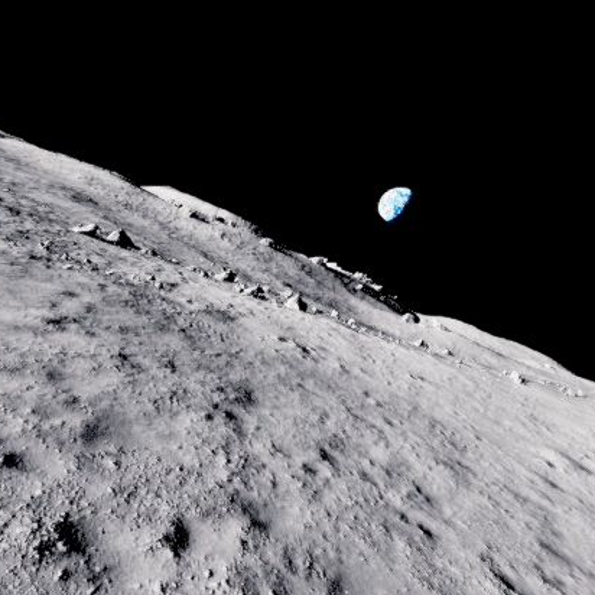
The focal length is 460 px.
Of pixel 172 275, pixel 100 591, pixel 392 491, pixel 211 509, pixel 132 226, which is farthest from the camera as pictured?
pixel 132 226

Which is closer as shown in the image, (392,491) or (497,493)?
(392,491)

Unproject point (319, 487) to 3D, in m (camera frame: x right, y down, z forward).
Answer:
(0.41, 3.07, 7.62)

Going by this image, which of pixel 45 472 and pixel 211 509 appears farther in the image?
pixel 211 509

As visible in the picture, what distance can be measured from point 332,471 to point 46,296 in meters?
9.10

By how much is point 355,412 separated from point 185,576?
26.9 ft

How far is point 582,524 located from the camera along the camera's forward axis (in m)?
9.62

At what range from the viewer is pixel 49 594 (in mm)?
4132

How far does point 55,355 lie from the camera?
9038 mm

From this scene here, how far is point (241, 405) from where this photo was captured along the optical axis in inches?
397

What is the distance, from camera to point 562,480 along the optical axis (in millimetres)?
12149

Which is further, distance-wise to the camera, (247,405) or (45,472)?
(247,405)

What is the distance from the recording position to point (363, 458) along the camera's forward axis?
31.2 feet

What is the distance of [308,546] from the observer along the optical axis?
5.94 metres

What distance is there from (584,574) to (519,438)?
7.82 metres

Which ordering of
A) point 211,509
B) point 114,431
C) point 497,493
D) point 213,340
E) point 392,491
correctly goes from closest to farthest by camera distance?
point 211,509
point 114,431
point 392,491
point 497,493
point 213,340

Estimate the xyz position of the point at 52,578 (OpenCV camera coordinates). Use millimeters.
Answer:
(-2026, 2367, 4291)

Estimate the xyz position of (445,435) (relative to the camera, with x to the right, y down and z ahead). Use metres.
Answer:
(4.30, 3.96, 13.02)

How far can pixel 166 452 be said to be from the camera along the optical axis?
7.01m

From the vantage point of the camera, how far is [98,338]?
11.0m

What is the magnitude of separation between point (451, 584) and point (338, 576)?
5.93 ft

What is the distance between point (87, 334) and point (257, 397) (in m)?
4.05

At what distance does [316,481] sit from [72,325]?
687cm
